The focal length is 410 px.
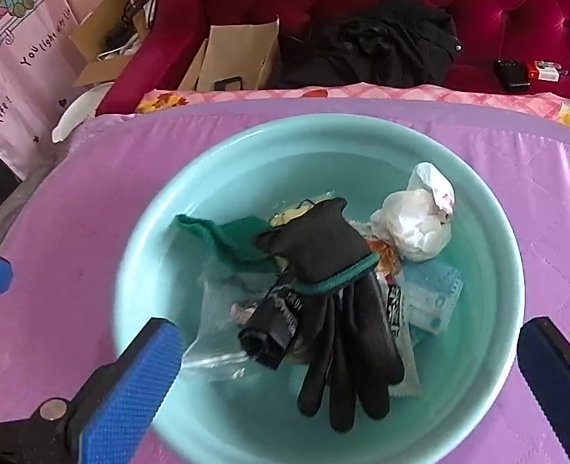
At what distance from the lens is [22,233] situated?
0.450 meters

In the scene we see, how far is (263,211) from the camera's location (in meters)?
0.354

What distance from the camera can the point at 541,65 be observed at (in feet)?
2.869

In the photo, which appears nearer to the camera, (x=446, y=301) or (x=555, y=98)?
(x=446, y=301)

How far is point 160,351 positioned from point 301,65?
88.1 cm

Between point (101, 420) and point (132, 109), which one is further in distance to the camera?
point (132, 109)

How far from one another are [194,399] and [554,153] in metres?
0.398

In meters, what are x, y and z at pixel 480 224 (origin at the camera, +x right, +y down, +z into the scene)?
(0.127, -0.004, 0.247)

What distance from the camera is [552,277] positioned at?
28.9cm

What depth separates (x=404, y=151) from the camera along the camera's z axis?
0.291 metres

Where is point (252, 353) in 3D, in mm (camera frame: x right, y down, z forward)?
(-23, 79, 260)

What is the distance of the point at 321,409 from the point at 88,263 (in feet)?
0.940

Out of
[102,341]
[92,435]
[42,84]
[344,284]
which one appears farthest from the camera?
[42,84]

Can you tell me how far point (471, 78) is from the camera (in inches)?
36.68

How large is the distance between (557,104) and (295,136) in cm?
34.5

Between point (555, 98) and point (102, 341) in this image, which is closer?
point (102, 341)

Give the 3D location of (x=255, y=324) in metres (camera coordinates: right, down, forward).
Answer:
(-0.020, 0.058, 0.253)

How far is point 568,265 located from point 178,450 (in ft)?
1.078

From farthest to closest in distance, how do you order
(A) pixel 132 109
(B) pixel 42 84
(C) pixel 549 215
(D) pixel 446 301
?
(B) pixel 42 84, (A) pixel 132 109, (C) pixel 549 215, (D) pixel 446 301

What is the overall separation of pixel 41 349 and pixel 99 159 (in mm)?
242

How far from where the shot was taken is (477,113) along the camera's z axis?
39.8cm

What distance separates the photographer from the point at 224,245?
0.278 m

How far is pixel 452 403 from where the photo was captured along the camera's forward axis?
0.661 feet
